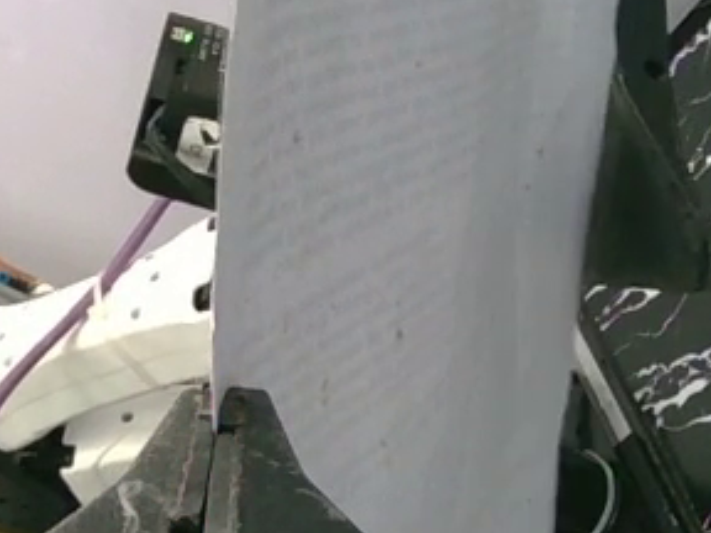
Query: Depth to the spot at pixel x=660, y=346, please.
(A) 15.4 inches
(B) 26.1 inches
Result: (B) 26.1 inches
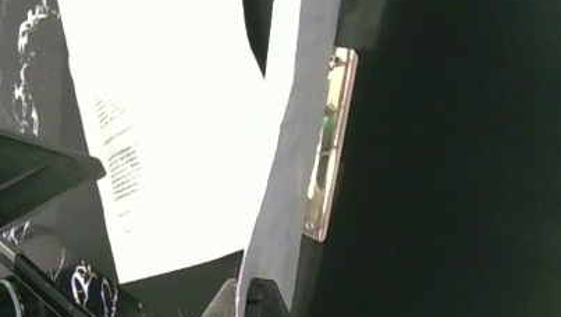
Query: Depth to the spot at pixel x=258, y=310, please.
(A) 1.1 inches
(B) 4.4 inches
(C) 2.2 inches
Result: (B) 4.4 inches
